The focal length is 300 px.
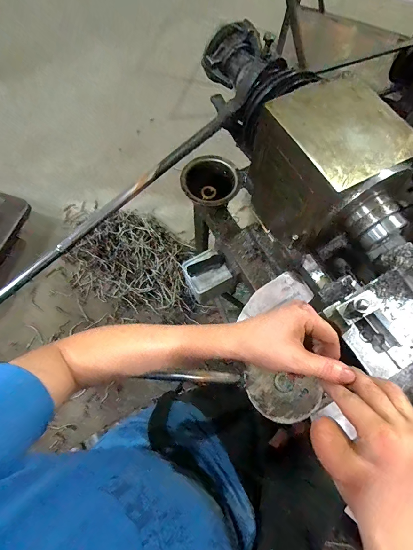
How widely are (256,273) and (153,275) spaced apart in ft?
2.47

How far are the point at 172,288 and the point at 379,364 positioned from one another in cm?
102.6

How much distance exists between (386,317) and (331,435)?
0.747 feet

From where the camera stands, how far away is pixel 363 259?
56.8 centimetres

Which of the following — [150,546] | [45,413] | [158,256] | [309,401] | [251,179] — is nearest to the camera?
[150,546]

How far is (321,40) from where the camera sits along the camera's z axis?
1.59 metres

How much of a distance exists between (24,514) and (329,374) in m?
0.25

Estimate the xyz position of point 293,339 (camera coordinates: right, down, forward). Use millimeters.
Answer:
(82, 60, 282)

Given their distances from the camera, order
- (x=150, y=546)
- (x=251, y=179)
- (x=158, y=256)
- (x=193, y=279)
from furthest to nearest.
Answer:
(x=158, y=256) > (x=193, y=279) > (x=251, y=179) > (x=150, y=546)

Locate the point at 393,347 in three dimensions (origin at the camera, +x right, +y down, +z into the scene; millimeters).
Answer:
(245, 94, 394)

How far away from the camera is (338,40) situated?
1673 millimetres

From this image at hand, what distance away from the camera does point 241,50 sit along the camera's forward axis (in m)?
0.54

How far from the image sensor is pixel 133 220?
4.483 ft

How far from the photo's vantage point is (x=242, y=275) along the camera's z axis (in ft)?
2.19

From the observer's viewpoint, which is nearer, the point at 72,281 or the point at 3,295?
the point at 3,295

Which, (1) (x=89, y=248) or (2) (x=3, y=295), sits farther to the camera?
(1) (x=89, y=248)

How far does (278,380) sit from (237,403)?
215mm

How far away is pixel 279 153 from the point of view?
0.44 meters

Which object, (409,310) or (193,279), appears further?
(193,279)

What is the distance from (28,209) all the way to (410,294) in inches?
55.05

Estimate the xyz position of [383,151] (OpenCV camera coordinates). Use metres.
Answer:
(0.228, -0.159, 0.388)

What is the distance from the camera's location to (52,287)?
1.39 metres

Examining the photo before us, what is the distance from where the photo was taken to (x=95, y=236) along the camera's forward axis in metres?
1.36
